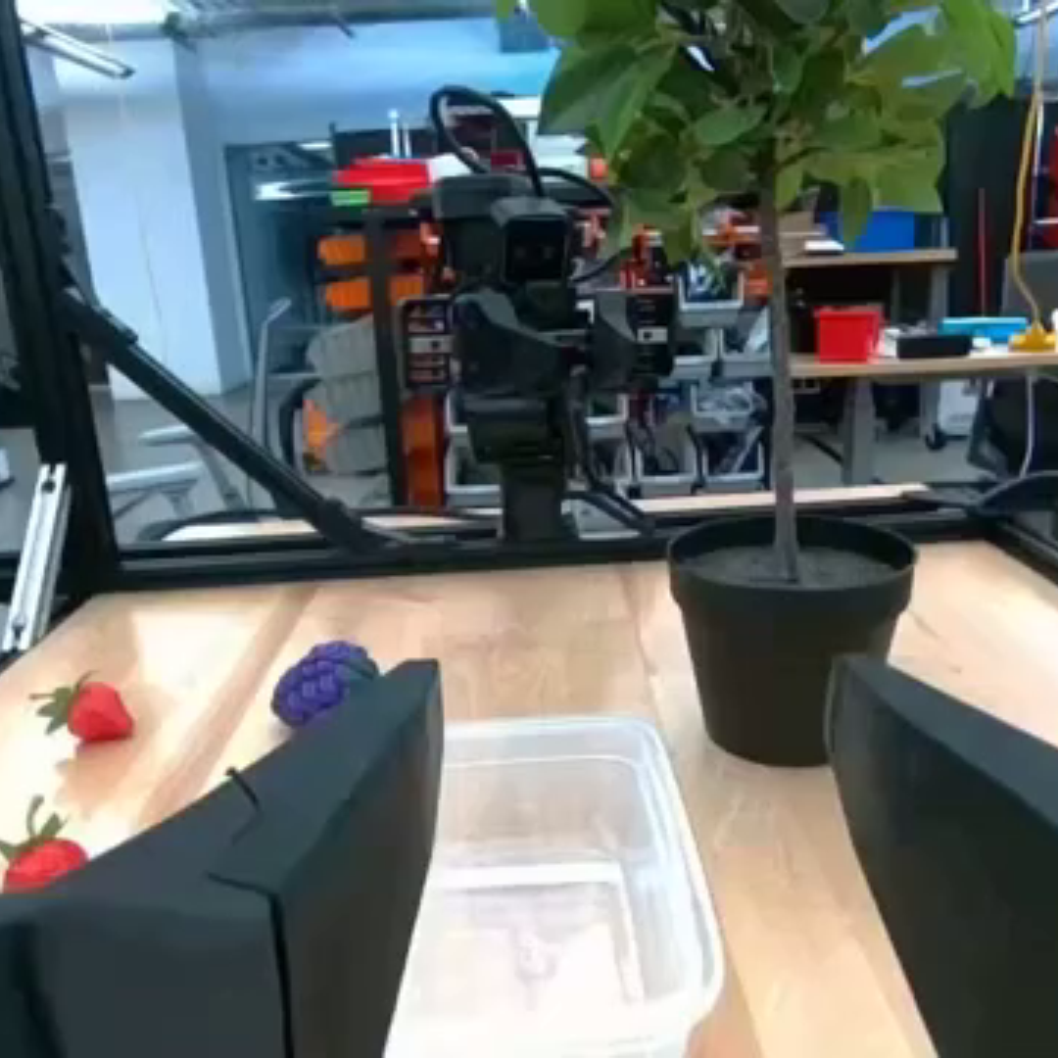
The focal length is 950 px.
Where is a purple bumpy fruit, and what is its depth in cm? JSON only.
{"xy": [339, 665], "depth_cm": 50.4}
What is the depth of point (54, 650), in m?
0.651
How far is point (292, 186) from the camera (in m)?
4.176
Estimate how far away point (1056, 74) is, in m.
3.352
